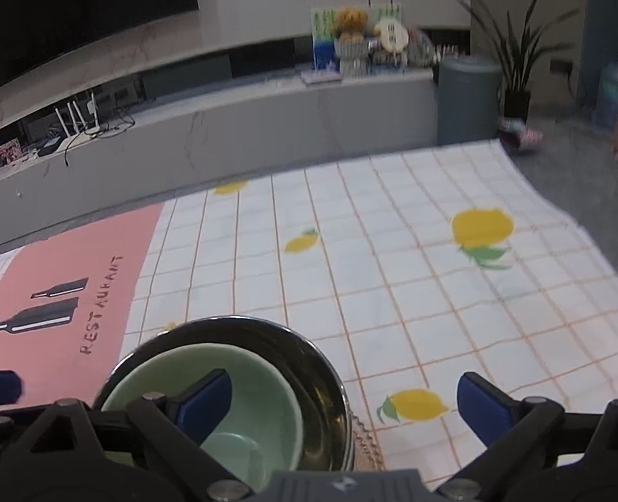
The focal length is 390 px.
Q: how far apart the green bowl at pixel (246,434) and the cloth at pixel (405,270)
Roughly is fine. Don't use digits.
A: ten inches
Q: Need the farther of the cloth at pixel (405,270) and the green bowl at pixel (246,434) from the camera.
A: the cloth
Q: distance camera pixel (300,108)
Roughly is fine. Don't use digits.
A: fifty-nine inches
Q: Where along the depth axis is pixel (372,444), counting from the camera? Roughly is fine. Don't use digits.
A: ten inches
